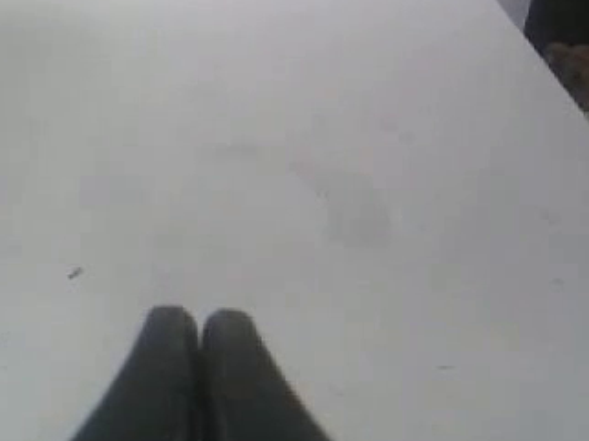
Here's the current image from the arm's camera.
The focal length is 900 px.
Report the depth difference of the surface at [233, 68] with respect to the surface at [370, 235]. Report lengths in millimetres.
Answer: around 84 mm
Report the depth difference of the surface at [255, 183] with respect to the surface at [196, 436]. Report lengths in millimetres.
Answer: around 312 mm
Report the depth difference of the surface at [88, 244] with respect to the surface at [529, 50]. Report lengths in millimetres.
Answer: around -179 mm
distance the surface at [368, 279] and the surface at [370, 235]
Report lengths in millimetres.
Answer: around 27 mm
